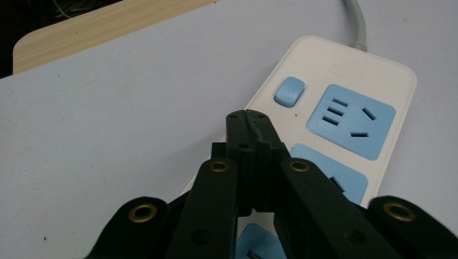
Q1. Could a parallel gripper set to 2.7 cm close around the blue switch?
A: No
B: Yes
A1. B: Yes

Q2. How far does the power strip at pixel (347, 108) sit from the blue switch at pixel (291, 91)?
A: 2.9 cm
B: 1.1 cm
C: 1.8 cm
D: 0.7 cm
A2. A: 2.9 cm

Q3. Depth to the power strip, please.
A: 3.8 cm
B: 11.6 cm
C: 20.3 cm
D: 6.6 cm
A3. B: 11.6 cm

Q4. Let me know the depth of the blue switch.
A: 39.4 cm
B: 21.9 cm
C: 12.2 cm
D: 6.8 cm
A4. C: 12.2 cm

